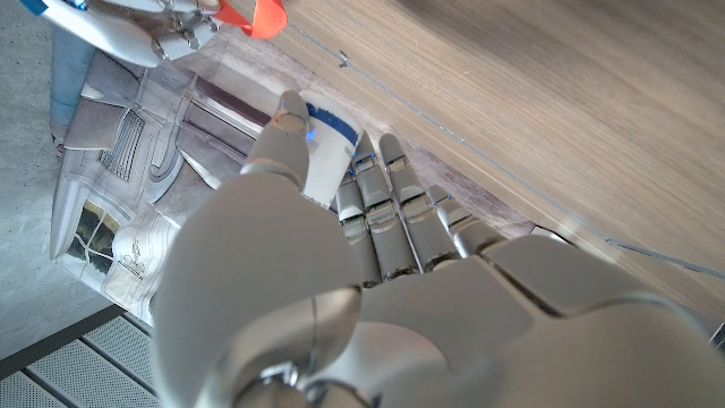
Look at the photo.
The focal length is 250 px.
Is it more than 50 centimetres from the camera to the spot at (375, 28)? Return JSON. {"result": false}
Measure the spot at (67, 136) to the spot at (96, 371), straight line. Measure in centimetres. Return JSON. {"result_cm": 105.2}
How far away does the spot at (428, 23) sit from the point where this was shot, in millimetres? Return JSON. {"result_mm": 172}
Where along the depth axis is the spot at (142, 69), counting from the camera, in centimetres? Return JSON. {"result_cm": 74.6}
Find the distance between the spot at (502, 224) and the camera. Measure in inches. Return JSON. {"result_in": 24.7}
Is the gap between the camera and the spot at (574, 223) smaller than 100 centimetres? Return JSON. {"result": true}
